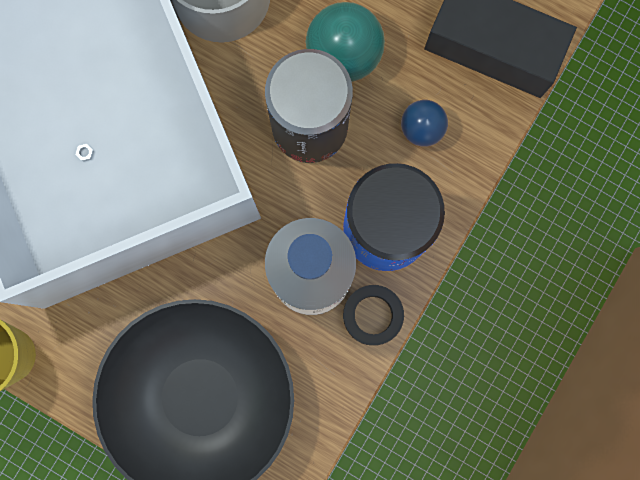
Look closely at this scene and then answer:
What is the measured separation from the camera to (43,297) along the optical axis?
0.786 meters

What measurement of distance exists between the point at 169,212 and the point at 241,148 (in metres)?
0.083

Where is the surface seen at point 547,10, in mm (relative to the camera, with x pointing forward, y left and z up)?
(874, -201, 203)

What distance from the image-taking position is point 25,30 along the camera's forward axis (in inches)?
34.15

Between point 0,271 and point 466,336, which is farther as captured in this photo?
point 466,336

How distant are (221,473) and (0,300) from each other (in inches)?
9.00

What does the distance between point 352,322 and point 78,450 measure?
3.552 feet

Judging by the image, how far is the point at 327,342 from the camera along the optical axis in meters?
0.841

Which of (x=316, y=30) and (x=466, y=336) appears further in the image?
(x=466, y=336)

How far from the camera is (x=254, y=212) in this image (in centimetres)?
80.7

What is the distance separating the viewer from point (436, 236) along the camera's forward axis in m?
0.743

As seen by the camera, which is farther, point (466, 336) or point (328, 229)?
point (466, 336)

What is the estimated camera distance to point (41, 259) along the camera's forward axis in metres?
0.845

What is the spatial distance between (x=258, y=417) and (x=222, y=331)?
78 millimetres

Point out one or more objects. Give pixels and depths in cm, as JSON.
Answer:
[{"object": "can", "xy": [309, 104], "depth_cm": 73.9}, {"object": "bottle", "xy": [310, 265], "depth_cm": 66.2}]

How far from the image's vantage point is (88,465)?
5.757 ft

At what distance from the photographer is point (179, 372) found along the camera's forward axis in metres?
0.834

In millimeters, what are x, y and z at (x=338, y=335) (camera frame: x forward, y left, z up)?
(842, -16, -81)
